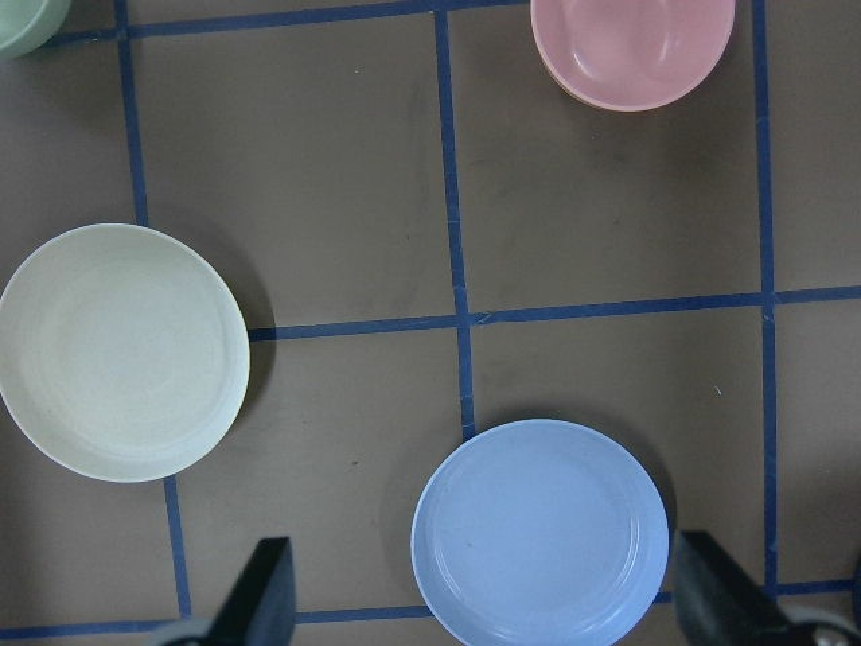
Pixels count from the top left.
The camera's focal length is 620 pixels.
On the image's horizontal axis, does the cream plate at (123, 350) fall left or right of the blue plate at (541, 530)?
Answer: left
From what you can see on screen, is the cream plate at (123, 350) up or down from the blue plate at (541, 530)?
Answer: up
